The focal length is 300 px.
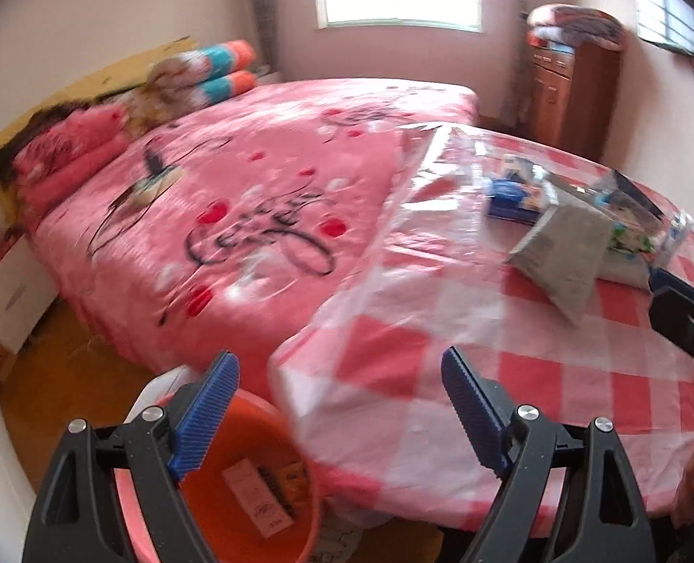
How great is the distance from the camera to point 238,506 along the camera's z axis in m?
0.315

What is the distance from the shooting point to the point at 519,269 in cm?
23.3

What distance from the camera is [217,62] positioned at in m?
1.332

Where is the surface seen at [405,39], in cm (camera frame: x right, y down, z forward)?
(53.0, -209.5, 189.2)

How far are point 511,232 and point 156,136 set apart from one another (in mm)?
1594

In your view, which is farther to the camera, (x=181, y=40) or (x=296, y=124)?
(x=181, y=40)

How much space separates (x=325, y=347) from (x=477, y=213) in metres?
0.220

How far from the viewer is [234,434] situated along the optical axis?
338mm

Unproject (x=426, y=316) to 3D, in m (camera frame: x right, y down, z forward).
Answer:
(0.061, 0.027, 0.222)

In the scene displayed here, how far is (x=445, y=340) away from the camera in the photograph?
20.8 centimetres

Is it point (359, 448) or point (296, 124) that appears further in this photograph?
point (296, 124)

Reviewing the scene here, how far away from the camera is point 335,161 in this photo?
630mm

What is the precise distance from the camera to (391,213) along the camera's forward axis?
324mm

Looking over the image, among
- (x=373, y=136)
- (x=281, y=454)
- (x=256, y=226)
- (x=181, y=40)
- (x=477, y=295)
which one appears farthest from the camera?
(x=181, y=40)

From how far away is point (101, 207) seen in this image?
0.684 m

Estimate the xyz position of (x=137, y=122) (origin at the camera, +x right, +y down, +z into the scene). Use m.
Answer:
(-1.189, -0.900, 1.190)

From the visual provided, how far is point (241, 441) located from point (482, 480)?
332 millimetres

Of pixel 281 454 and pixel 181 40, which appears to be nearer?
pixel 281 454

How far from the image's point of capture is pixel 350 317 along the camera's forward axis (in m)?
0.227

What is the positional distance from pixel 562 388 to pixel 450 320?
0.109 metres

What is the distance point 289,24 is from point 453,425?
3.247m

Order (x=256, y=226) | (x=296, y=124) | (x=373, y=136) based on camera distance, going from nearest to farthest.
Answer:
1. (x=256, y=226)
2. (x=373, y=136)
3. (x=296, y=124)

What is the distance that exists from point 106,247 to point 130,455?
26.85 inches
